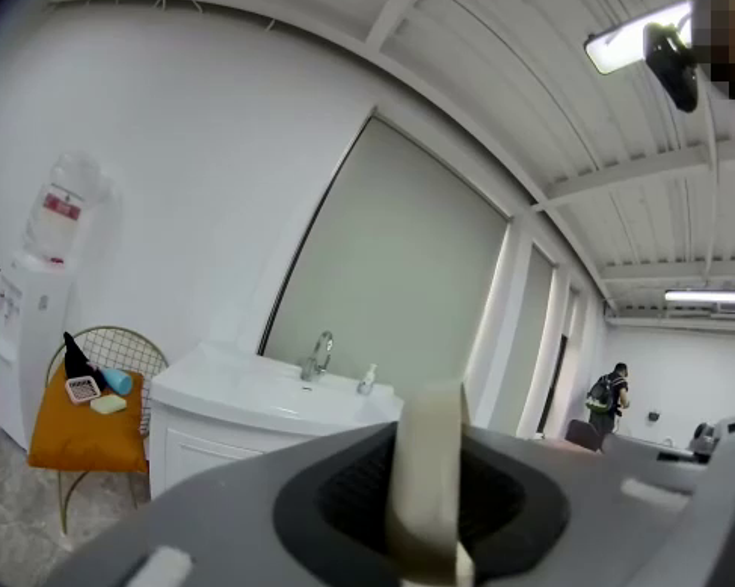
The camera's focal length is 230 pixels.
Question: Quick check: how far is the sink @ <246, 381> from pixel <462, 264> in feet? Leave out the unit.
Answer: 5.2

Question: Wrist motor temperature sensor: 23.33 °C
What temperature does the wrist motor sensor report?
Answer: The wrist motor sensor reports a temperature of 23.33 °C.

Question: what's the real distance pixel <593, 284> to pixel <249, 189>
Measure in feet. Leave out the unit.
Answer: 13.3

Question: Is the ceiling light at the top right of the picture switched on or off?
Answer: Switched on.

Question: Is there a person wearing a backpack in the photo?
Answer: Yes, there is.

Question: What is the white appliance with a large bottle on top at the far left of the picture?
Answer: A water dispenser.

